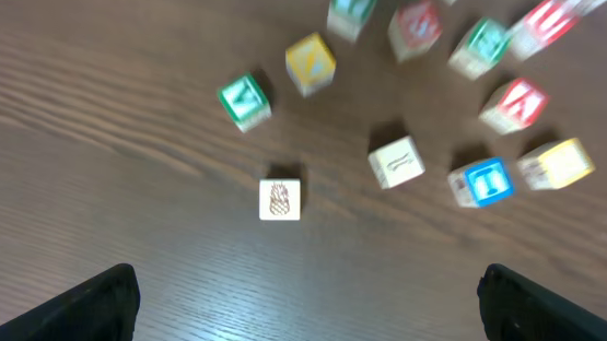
1. Report the depth value at the spot at (486, 62).
A. 0.28 m
B. 1.02 m
C. 0.54 m
A. 0.28 m
2. Okay, how far behind the spot at (129, 303) does the spot at (451, 249) sit?
A. 0.20 m
B. 0.32 m
A. 0.20 m
3. Of the spot at (513, 331) and the spot at (255, 96), which one is farther from the camera?
A. the spot at (513, 331)
B. the spot at (255, 96)
B. the spot at (255, 96)
4. If you stretched a string from the spot at (255, 96) straight to the spot at (467, 78), how long would it be?
A. 0.40 m
B. 0.19 m
B. 0.19 m
